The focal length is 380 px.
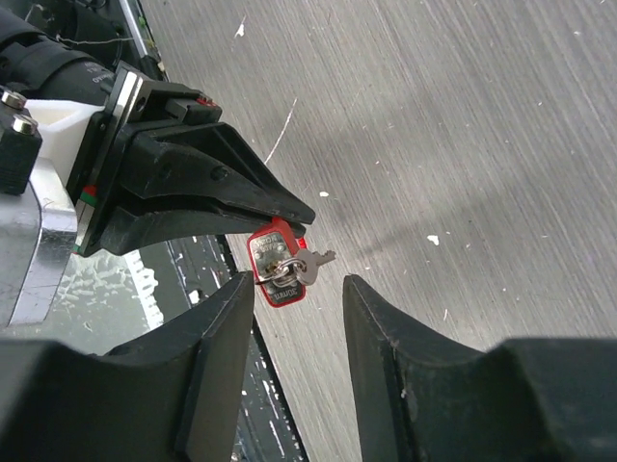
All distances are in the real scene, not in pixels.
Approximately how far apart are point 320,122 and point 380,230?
4.53 inches

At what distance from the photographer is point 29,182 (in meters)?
0.101

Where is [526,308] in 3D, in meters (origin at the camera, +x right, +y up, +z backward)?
(0.178, -0.058, -0.299)

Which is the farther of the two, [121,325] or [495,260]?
[121,325]

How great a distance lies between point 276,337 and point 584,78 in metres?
0.338

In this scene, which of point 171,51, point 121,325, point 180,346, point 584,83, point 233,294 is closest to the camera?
point 180,346

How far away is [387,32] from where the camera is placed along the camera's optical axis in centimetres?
32.8

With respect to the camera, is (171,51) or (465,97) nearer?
(465,97)

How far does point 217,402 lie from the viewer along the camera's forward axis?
0.086 m

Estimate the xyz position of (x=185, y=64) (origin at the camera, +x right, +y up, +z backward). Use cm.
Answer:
(-12.7, 18.4, -40.6)

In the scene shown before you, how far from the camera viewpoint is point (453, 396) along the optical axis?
0.160 feet

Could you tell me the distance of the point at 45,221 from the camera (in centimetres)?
9.7

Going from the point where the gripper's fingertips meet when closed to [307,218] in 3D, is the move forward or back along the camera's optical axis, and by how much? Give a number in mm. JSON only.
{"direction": "forward", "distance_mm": 80}

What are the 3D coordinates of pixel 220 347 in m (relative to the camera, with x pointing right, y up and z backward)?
(-0.019, -0.026, -0.089)

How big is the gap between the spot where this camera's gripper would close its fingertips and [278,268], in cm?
1.4

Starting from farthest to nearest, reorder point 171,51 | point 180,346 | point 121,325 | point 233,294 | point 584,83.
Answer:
point 121,325 → point 171,51 → point 584,83 → point 233,294 → point 180,346

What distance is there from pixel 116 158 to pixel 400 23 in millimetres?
285

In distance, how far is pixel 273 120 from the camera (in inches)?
14.63

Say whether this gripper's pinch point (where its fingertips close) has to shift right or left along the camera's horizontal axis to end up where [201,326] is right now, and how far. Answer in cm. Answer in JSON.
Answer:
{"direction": "left", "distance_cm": 2.2}

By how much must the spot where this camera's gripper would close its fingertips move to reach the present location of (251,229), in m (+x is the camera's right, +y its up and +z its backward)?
(-0.027, 0.021, -0.061)

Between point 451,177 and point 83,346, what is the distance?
1.557ft

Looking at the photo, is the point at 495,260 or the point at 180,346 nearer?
the point at 180,346

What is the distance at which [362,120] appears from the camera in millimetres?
340

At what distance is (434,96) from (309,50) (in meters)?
0.125

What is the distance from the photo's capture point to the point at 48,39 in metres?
0.175

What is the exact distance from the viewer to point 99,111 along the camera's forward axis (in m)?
0.138

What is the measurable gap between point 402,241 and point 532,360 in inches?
12.03
